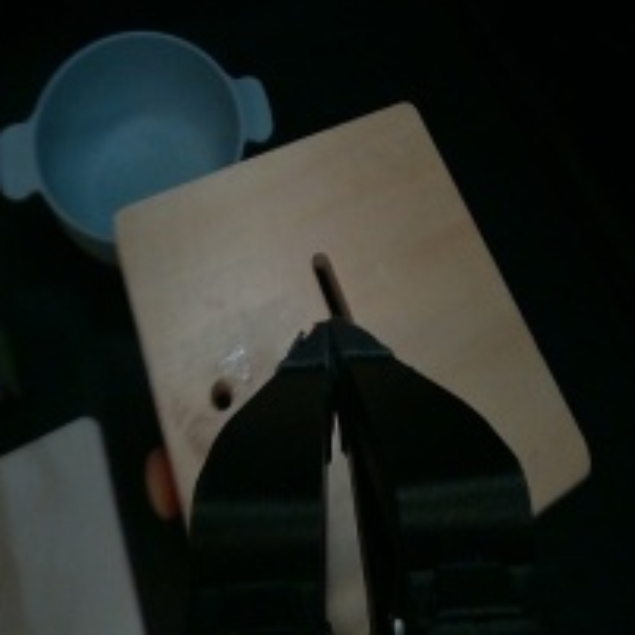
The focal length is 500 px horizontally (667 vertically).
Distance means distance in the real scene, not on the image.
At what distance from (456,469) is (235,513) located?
0.033 metres

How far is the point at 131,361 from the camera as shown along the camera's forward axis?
279 mm

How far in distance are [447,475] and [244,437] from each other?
32 millimetres

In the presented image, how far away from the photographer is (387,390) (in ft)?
0.318

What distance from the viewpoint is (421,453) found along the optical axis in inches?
3.09

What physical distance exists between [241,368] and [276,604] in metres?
0.109

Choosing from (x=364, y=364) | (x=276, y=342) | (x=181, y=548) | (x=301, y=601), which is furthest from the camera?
(x=181, y=548)

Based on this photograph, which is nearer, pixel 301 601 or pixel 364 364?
pixel 301 601

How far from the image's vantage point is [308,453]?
0.080 m

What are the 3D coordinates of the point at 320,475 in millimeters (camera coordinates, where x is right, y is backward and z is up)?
(0, -75, -18)

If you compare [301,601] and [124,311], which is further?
[124,311]

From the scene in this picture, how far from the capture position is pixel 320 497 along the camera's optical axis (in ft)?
0.239

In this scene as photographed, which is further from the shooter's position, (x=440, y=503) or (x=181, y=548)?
(x=181, y=548)

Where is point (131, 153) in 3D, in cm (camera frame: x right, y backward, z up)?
(-11.7, -30.5, 7.7)

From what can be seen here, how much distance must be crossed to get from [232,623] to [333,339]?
0.063 m

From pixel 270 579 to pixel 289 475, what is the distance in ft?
0.036

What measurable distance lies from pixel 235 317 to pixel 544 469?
0.397 feet

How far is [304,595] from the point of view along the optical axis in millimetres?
71

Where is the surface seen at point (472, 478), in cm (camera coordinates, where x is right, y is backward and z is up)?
(2.3, -7.4, -1.8)

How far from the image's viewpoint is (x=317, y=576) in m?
0.072

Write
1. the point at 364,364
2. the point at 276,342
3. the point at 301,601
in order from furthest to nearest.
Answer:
the point at 276,342 → the point at 364,364 → the point at 301,601

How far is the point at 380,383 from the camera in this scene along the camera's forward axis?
0.326ft

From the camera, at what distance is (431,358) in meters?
0.191
